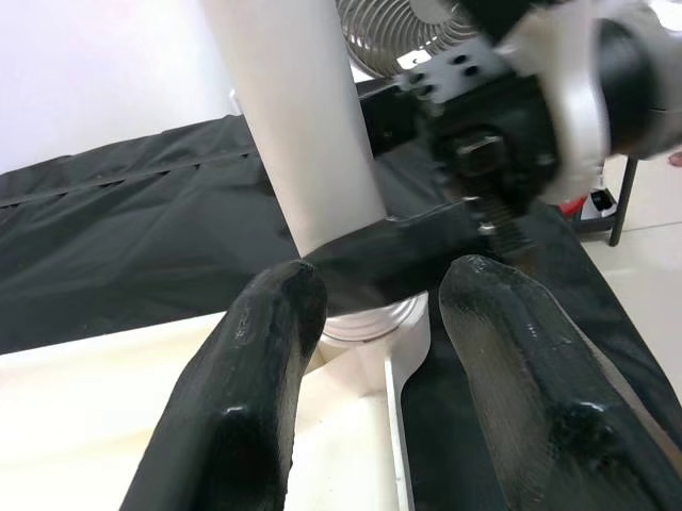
Question: How far does the surface at (391, 128) lie from the point of view of this shot? Use cm. Roughly is fine.
Answer: 16cm.

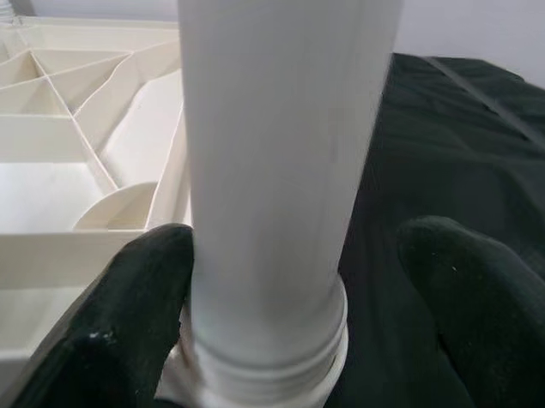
Question: How far does the surface at (488, 304) lie from the point of view of this shot? Use cm. Roughly is fine.
Answer: 7cm.

